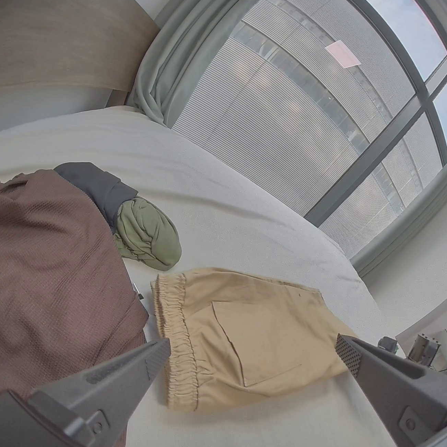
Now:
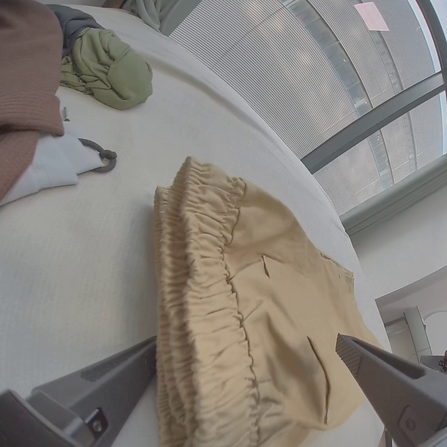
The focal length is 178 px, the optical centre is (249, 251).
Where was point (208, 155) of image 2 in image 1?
hidden
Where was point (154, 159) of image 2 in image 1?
hidden
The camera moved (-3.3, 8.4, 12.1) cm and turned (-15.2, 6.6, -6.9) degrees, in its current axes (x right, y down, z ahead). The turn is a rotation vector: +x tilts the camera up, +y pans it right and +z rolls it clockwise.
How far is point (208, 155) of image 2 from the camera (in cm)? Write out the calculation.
Match in image 1: hidden, so can't triangulate
Estimated depth ≈ 19.6 cm
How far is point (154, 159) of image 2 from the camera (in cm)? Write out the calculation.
Match in image 1: hidden, so can't triangulate
Estimated depth ≈ 13.0 cm
